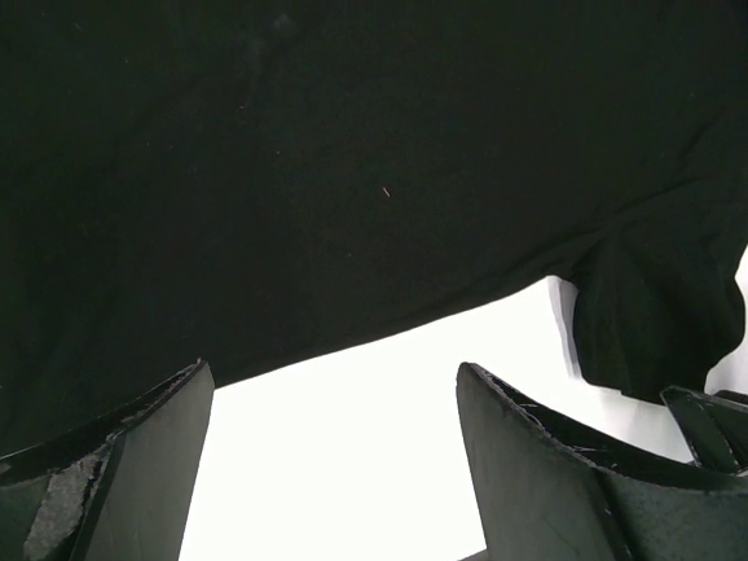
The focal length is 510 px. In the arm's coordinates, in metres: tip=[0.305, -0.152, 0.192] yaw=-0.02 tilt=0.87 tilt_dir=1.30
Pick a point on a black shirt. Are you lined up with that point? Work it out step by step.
Black shirt: at (308, 169)
Where the gripper would land, going straight down: (254, 330)
Gap right in the picture: about 0.036 m
Gap up in the picture: about 0.104 m
Picture right, in the arm's axes = (cos(yaw), sin(yaw)) = (cos(-0.02), sin(-0.02)) = (1.000, -0.020)
Picture up, in the arm's axes = (-sin(yaw), cos(yaw)) = (0.020, 1.000)
Move = gap right * picture right + gap up * picture up = 0.036 * (1.000, -0.020) + 0.104 * (0.020, 1.000) = (0.038, 0.103) m
Goal = tip + move = (0.305, -0.152) + (0.038, 0.103) = (0.343, -0.049) m
Distance to move = sqrt(0.038^2 + 0.103^2) = 0.110 m
Lined up (within 0.02 m)? 0.110 >= 0.02, so no
